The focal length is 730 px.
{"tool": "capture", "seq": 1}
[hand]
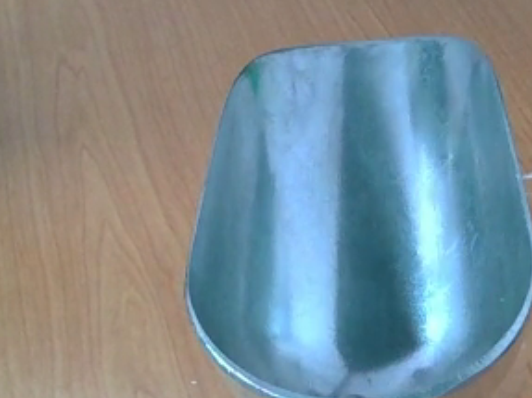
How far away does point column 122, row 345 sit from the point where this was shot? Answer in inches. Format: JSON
{"estimate_in": 15.6}

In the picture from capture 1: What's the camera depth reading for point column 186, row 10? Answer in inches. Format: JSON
{"estimate_in": 20.7}

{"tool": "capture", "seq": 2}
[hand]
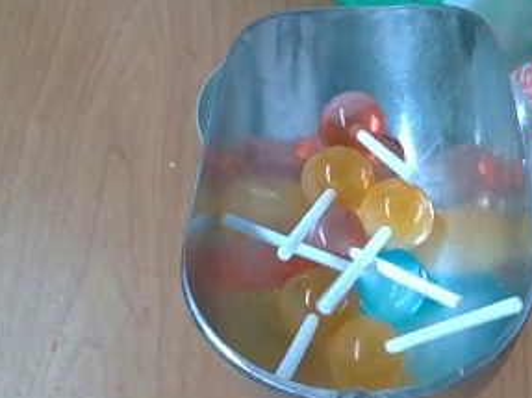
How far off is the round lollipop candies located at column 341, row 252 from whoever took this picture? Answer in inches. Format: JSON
{"estimate_in": 5.6}

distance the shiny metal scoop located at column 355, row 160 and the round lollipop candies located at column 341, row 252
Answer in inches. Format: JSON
{"estimate_in": 0.8}

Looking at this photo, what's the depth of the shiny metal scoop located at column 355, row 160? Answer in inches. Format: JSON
{"estimate_in": 5.9}

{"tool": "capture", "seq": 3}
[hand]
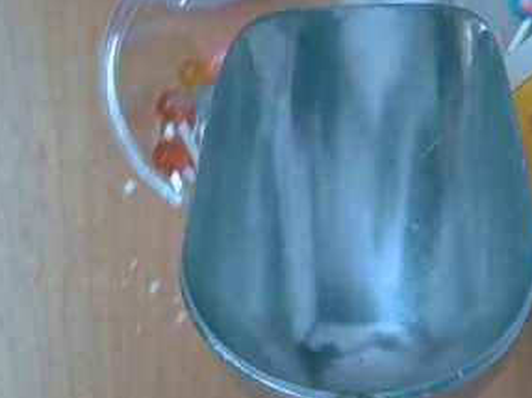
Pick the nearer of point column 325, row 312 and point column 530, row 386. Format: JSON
{"estimate": "point column 325, row 312"}

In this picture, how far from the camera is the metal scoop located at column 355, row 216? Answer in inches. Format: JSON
{"estimate_in": 4.5}

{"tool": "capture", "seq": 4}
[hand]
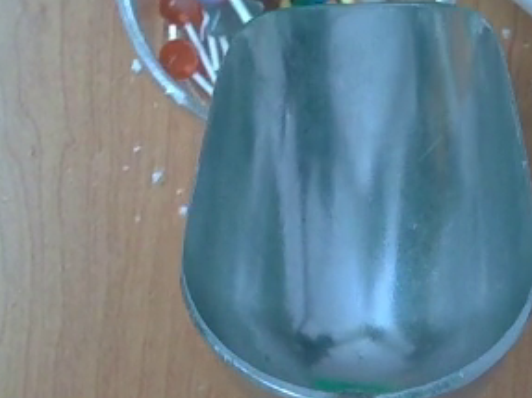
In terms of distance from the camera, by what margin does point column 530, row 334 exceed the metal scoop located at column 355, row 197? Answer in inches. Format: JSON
{"estimate_in": 6.7}

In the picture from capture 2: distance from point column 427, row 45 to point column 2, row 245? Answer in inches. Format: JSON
{"estimate_in": 9.6}

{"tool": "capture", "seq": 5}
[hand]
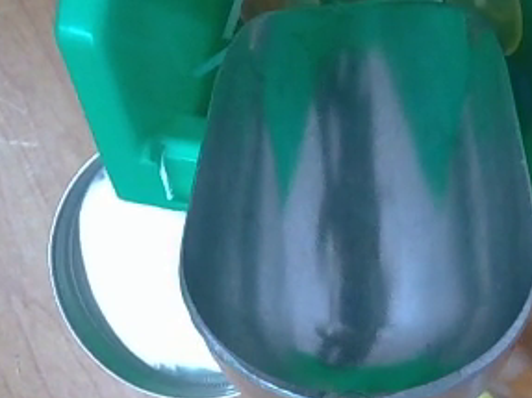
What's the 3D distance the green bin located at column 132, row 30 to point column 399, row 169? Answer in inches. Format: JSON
{"estimate_in": 3.0}

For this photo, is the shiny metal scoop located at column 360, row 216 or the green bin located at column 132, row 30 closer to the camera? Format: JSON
{"estimate": "shiny metal scoop"}

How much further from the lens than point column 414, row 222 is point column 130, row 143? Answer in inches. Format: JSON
{"estimate_in": 2.6}

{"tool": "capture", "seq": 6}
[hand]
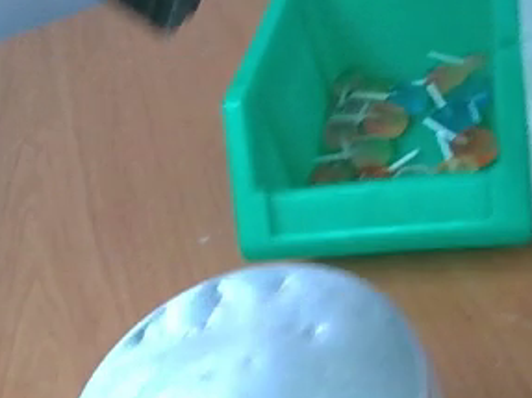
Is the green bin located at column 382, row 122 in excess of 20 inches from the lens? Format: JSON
{"estimate": false}

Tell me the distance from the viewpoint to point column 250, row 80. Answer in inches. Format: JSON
{"estimate_in": 12.3}

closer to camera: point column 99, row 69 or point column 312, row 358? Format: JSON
{"estimate": "point column 312, row 358"}

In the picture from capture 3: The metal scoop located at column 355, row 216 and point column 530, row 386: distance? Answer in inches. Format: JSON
{"estimate_in": 8.1}

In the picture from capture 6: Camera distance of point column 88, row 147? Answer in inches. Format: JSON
{"estimate_in": 18.8}

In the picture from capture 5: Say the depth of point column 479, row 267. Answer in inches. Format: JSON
{"estimate_in": 4.2}

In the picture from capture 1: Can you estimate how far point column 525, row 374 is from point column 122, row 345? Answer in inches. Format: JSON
{"estimate_in": 8.3}

